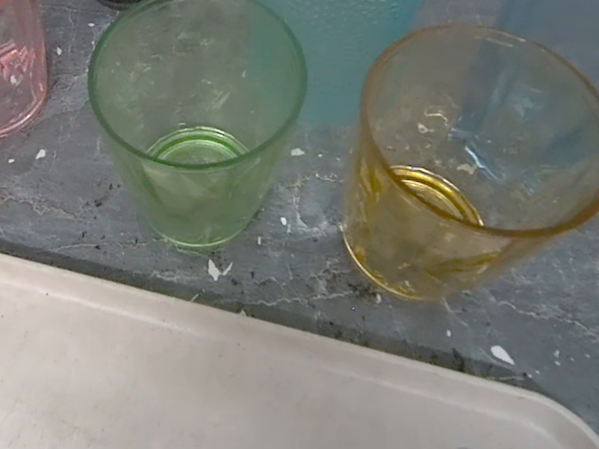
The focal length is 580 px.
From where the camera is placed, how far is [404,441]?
25.8cm

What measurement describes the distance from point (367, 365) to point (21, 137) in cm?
20.4

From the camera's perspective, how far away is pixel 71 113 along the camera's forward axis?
30.1 cm

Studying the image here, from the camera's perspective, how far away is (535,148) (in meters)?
0.251

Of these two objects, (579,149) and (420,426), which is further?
(420,426)

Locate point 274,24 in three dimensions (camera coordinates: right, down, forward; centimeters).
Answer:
(-1.1, -7.5, 22.8)

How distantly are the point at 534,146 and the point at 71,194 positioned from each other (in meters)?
0.207

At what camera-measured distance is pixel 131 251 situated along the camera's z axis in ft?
0.900

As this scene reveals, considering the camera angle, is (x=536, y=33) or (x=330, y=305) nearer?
(x=536, y=33)

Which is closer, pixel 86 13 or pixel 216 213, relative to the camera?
pixel 216 213

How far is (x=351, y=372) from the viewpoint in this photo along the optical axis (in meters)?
0.264

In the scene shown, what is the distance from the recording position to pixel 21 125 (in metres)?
0.287

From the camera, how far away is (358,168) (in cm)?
22.3

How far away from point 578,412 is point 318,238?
0.391 ft

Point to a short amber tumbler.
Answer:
[473, 165]

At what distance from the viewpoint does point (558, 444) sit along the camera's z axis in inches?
10.48

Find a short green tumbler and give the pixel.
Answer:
[196, 119]

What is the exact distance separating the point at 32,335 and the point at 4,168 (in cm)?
9.0

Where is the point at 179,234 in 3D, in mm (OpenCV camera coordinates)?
(-56, 4, 262)
